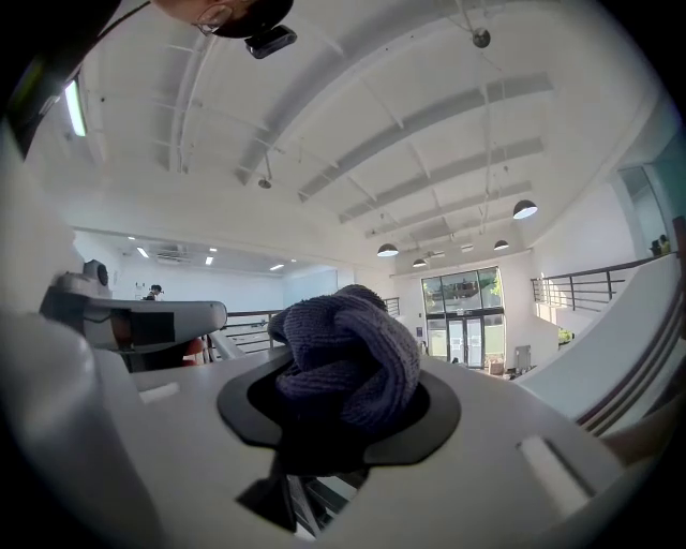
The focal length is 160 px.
* **nearer the camera, the point at (203, 283) or the point at (223, 218):** the point at (223, 218)
* **depth of the point at (464, 350):** 5.04 meters
* **far object the point at (391, 193) vs the point at (463, 355):** the point at (463, 355)
